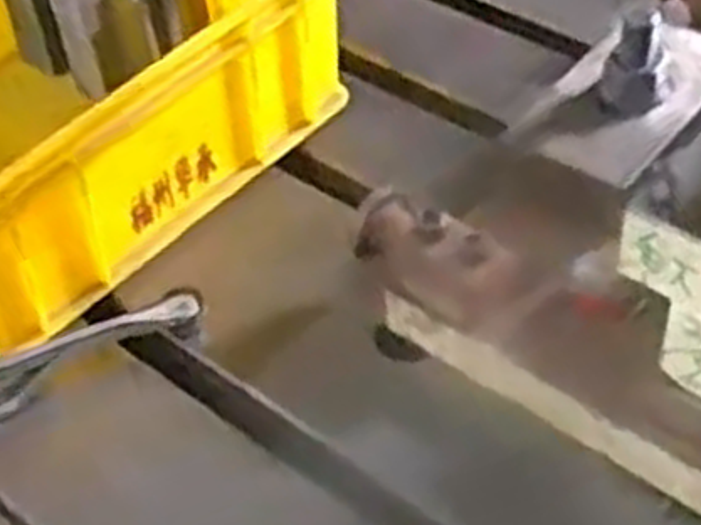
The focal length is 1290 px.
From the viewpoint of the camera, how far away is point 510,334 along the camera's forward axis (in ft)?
2.38

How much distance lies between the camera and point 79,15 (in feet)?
3.08

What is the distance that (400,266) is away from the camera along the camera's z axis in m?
0.75

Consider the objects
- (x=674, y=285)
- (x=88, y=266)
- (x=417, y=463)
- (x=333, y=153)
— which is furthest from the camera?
(x=333, y=153)

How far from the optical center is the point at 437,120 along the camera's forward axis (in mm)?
928

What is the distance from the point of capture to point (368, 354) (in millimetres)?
770

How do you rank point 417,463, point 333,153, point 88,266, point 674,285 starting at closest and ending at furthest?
point 674,285, point 417,463, point 88,266, point 333,153

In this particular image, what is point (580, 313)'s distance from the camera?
71.9cm

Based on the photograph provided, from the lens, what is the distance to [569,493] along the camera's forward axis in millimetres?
690

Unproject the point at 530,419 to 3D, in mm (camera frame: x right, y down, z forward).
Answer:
(99, 87, 719)

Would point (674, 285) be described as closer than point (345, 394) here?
Yes

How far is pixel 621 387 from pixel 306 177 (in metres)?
0.29

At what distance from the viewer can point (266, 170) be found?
89.0 cm

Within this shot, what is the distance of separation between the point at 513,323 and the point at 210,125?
0.24 m

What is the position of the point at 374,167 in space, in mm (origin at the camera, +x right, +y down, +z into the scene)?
(16, -64, 886)

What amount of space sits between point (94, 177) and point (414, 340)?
0.704 feet

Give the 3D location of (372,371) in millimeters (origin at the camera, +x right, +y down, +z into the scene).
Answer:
(13, 64, 765)

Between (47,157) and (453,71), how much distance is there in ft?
1.25

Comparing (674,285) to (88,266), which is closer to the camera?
(674,285)

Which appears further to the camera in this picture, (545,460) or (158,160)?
(158,160)

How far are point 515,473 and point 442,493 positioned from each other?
42 mm

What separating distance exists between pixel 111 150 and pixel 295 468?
21.9 cm

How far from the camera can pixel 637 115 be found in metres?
0.78
